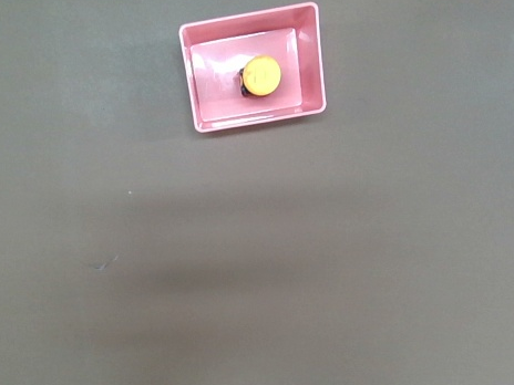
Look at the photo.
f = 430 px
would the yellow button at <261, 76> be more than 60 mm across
Nope.

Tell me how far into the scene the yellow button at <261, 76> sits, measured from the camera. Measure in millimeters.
~443 mm.

